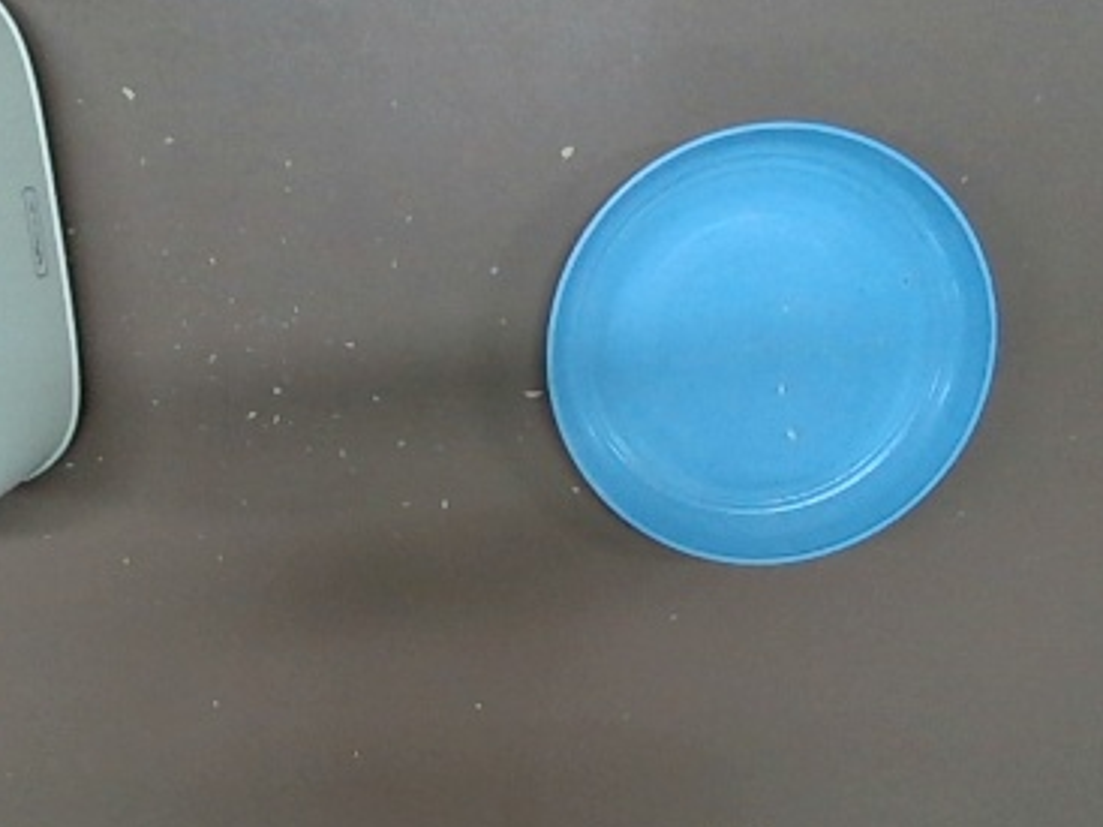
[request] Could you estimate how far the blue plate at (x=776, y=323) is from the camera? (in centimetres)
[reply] 53.1
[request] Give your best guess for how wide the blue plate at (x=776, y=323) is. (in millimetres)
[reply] 199
